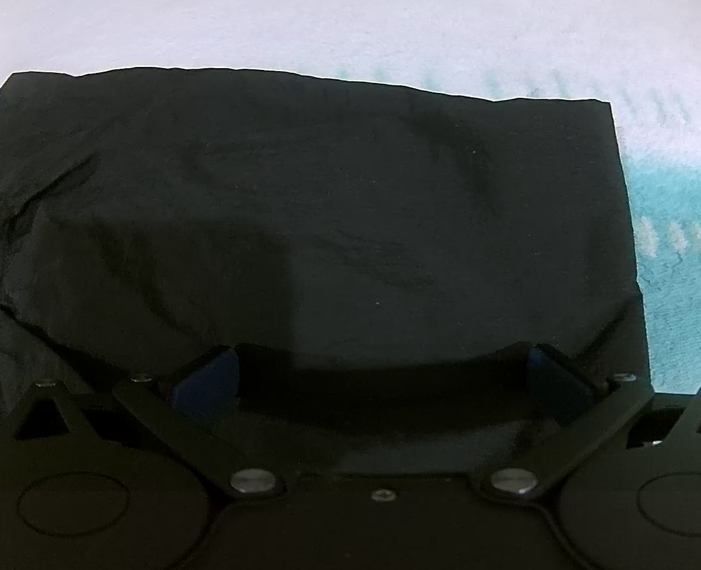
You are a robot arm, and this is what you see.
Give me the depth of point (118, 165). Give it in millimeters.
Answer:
Close to 161 millimeters.
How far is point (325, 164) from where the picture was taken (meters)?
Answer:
The camera is 0.154 meters from point (325, 164).
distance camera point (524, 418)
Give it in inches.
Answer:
Looks like 5.1 inches.
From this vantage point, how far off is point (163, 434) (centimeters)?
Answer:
The camera is 7.1 centimeters from point (163, 434).
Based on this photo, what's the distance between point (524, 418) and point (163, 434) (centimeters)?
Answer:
About 10.6 centimeters.
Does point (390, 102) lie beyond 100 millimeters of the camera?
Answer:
yes
